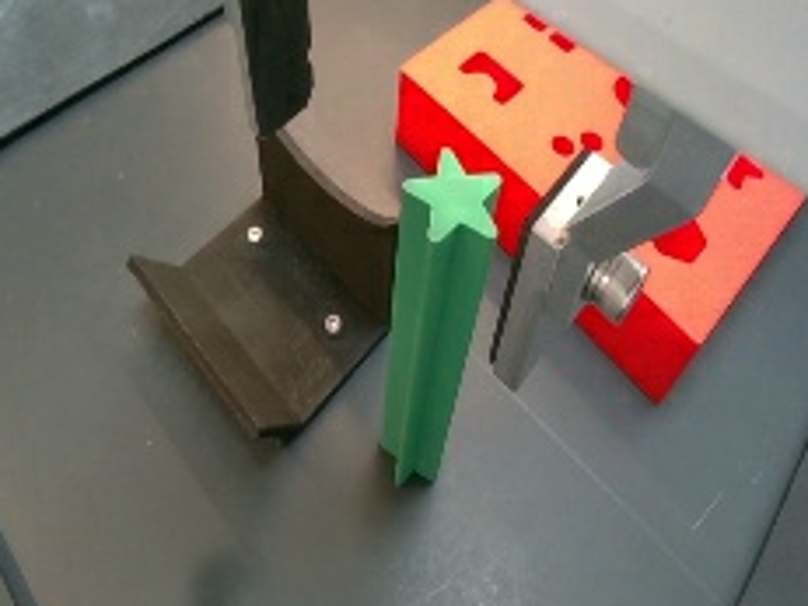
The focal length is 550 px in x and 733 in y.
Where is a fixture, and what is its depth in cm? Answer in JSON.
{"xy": [278, 310], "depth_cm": 33.9}
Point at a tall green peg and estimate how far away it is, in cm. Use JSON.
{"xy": [421, 345], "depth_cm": 21.9}
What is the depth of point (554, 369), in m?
0.332
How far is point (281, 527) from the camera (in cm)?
28.7
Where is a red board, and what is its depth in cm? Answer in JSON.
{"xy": [501, 120], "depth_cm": 35.6}
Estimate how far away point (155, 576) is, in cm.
27.5
